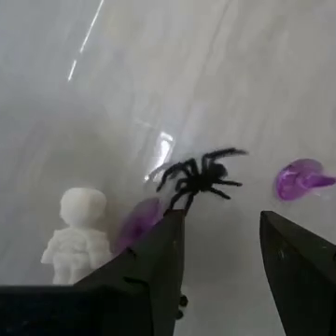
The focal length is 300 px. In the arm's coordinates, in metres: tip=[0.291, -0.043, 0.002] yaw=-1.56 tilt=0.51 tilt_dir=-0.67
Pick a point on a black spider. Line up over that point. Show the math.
Black spider: pixel (198, 177)
Spot straight below the gripper: (215, 221)
Gap right in the image: about -0.008 m
Gap up in the image: about 0.017 m
Image right, in the arm's axes = (cos(yaw), sin(yaw)) = (cos(-1.56), sin(-1.56)) = (0.011, -1.000)
Image up, in the arm's axes = (-sin(yaw), cos(yaw)) = (1.000, 0.011)
Move = gap right * image right + gap up * image up = -0.008 * (0.011, -1.000) + 0.017 * (1.000, 0.011) = (0.017, 0.008) m
Target = tip + move = (0.291, -0.043) + (0.017, 0.008) = (0.308, -0.035) m
Distance to move = sqrt(0.017^2 + 0.008^2) = 0.019 m
Lined up already (within 0.02 m)? 0.019 < 0.02, so yes
